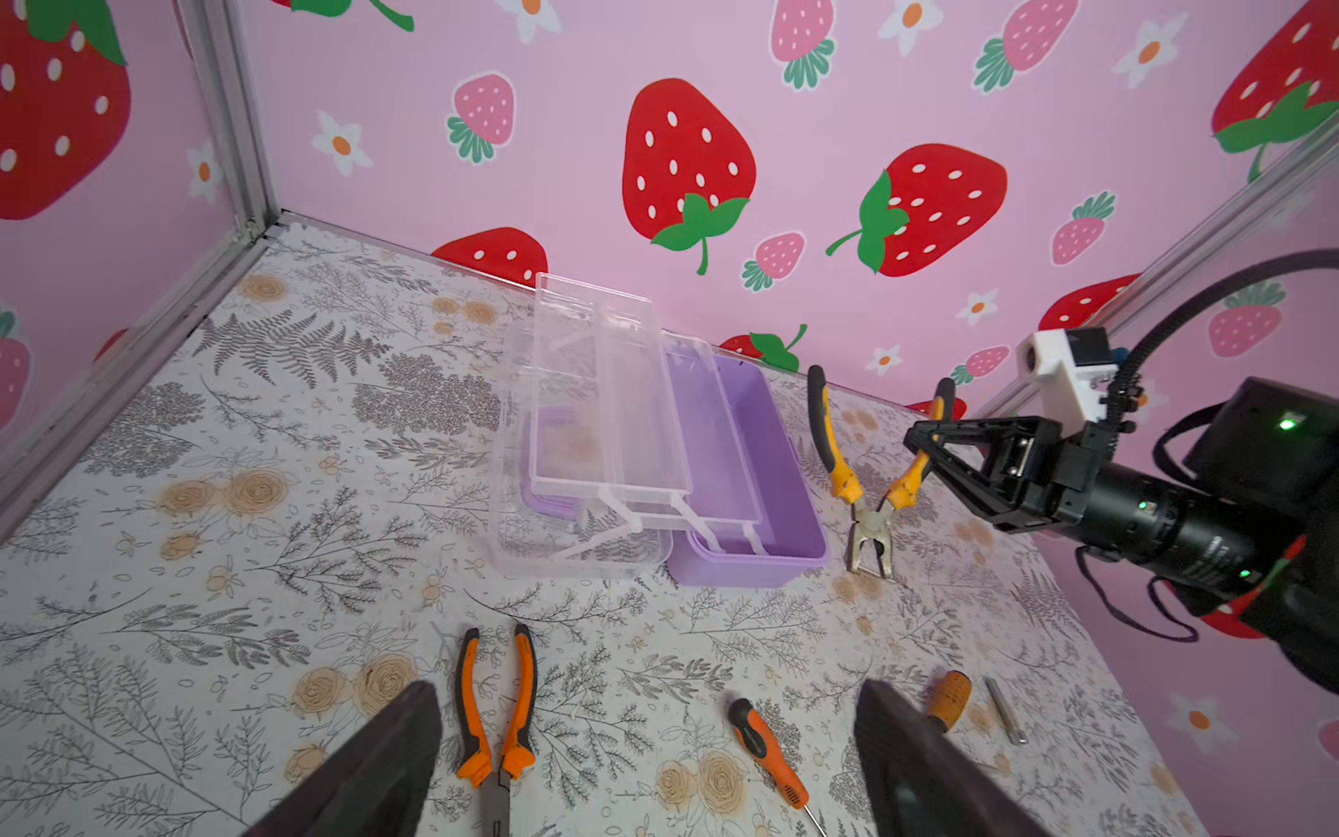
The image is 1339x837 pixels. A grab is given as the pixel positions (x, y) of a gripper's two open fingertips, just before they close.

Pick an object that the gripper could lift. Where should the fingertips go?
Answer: [[787, 410], [834, 421]]

